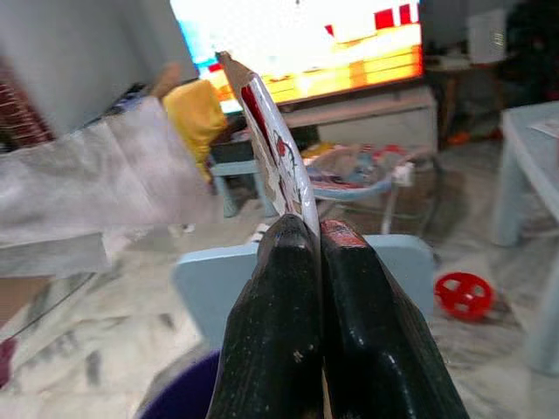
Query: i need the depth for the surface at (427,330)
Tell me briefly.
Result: The surface at (427,330) is at a depth of 65 mm.
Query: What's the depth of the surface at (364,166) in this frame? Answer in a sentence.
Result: Relative to the camera, the surface at (364,166) sits at a depth of 1480 mm.
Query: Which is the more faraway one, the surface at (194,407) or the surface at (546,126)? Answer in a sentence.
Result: Of the surface at (194,407) and the surface at (546,126), the camera is farther from the surface at (546,126).
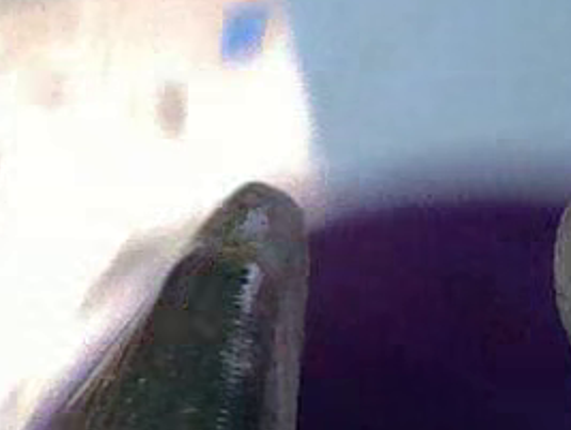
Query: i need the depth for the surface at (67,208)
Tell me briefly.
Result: The surface at (67,208) is at a depth of 1180 mm.
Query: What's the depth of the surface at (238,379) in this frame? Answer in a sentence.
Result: Relative to the camera, the surface at (238,379) sits at a depth of 64 mm.
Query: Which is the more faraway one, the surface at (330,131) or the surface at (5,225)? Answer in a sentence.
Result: Of the surface at (330,131) and the surface at (5,225), the camera is farther from the surface at (5,225).
